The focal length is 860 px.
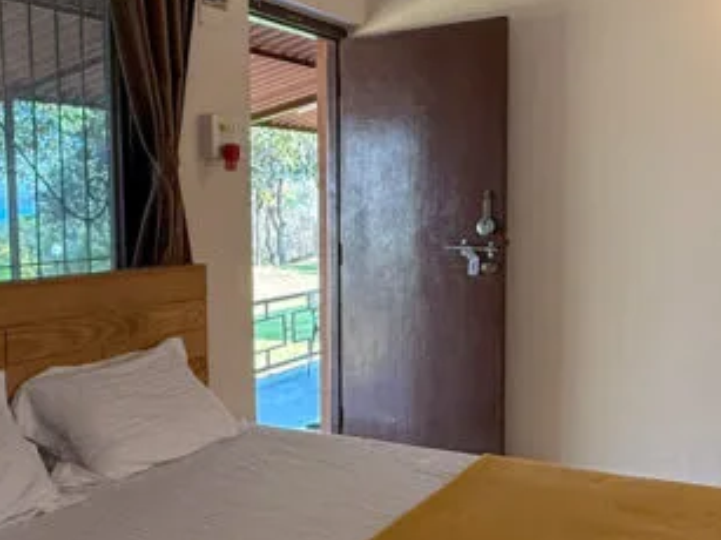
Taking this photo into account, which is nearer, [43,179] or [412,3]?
[43,179]

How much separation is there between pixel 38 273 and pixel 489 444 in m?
2.08

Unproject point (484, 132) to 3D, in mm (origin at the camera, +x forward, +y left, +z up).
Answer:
(3766, -536, 590)

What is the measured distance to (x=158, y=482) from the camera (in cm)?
215

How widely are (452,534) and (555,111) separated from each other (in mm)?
2417

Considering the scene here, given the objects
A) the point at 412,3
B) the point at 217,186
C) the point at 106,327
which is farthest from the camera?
the point at 412,3

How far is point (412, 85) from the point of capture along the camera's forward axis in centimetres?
391

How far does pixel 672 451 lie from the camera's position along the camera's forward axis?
3.57 m

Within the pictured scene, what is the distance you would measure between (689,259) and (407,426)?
1.45 meters

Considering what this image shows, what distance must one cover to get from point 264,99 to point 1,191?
136 inches

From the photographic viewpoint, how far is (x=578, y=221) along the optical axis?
12.2 ft

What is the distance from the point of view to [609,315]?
3681 millimetres

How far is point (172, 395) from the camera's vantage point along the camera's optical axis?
2.47 metres

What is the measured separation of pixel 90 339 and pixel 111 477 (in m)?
0.51

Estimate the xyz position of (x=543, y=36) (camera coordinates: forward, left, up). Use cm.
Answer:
(377, -79, 100)

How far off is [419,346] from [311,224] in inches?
81.1

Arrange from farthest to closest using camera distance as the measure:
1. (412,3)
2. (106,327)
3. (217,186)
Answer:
(412,3) > (217,186) > (106,327)

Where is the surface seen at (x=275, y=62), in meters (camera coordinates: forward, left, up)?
(5.44, 0.53, 1.29)

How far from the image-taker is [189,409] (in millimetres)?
2472

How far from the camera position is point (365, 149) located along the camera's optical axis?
13.4 ft

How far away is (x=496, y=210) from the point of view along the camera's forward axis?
3.77 m

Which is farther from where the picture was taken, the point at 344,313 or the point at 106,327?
the point at 344,313

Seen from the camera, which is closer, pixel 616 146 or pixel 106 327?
pixel 106 327
